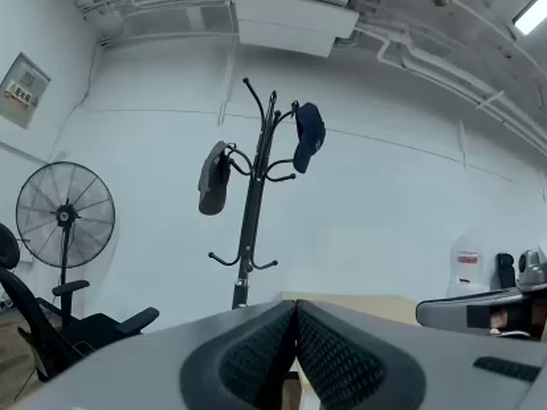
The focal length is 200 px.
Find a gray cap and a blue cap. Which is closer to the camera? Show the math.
Gray cap: at (213, 179), depth: about 83.2 cm
Blue cap: at (309, 134), depth: about 72.0 cm
Depths: 72.0 < 83.2
Closer to the camera: blue cap
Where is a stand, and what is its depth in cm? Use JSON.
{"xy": [256, 206], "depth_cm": 73.6}
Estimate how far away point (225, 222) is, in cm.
154.2
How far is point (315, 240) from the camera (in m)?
1.618
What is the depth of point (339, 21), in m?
1.367
